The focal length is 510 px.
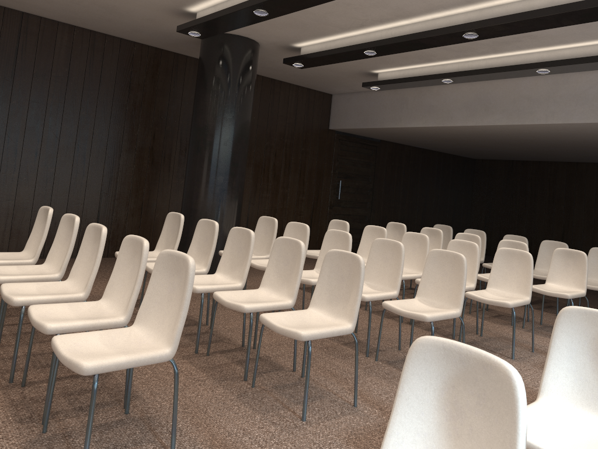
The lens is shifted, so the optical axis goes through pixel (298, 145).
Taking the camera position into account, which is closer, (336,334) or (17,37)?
(336,334)

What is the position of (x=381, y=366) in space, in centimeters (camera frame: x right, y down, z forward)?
(62, 168, 388)

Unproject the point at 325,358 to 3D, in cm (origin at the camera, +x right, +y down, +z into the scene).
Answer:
(21, 164, 395)

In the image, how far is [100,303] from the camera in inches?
122

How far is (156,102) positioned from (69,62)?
1348 millimetres

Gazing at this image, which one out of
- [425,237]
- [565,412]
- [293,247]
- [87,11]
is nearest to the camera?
[565,412]

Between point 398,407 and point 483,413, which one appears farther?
point 398,407

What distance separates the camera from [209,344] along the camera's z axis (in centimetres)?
374

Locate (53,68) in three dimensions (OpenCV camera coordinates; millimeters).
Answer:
(-3270, -1028, 6816)

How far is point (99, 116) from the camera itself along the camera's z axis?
721 centimetres

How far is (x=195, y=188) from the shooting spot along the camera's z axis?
6.51 meters

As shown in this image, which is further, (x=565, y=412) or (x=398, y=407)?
(x=565, y=412)

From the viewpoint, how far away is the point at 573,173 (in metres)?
11.7

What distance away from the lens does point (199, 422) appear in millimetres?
2723

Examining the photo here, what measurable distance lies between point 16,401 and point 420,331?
141 inches

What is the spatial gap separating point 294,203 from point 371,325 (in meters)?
4.62

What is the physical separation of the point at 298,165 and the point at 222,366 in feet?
20.3

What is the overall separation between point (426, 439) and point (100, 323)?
191 centimetres

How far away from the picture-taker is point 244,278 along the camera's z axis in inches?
161

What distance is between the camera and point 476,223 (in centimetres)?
1339

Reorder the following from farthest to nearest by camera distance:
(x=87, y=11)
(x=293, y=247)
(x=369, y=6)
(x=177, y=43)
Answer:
(x=177, y=43)
(x=87, y=11)
(x=369, y=6)
(x=293, y=247)

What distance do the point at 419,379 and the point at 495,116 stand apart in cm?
657

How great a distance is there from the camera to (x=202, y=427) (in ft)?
8.76
